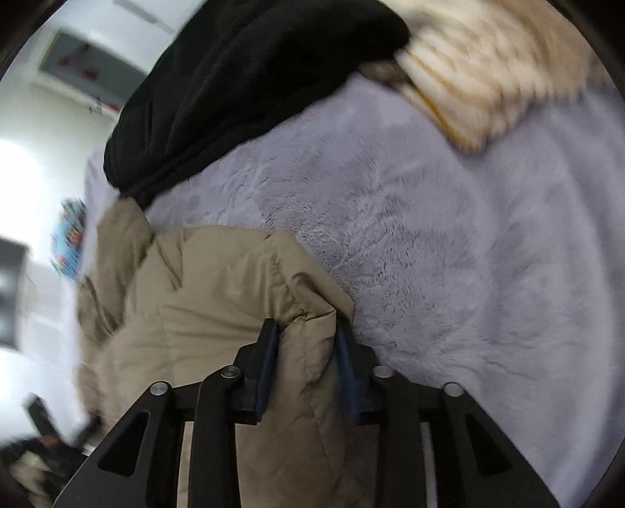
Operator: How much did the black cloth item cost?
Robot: Can't tell from the photo.
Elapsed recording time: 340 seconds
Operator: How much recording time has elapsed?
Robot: The elapsed recording time is 340 seconds.
Operator: Are the camera and the bedspread near <469, 254> separated by more than 20 cm? Answer yes or no.
Robot: no
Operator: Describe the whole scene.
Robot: Black gripper fingers are reaching into a puffy tan garment on a soft, grayish-purple fabric surface. A dark cloth item and a cream and tan patterned textile lie farther back on the same surface. The bright, blurry background on the left shows pale walls or floor and a few indistinct objects.
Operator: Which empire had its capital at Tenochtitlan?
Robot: The Aztec Empire.
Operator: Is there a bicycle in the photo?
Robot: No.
